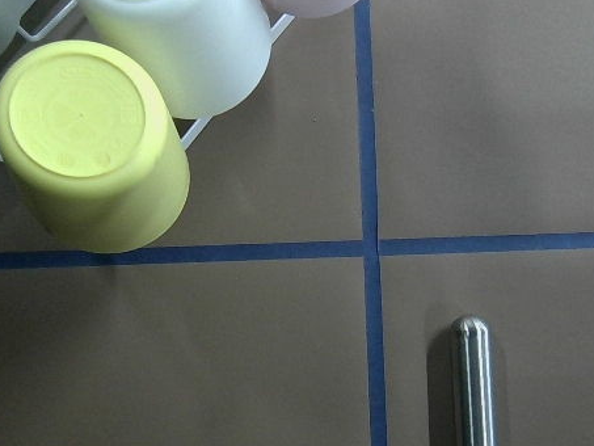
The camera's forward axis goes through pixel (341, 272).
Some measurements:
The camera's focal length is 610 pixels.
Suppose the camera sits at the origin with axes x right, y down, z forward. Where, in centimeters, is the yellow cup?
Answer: -8.8, -4.7, 20.9
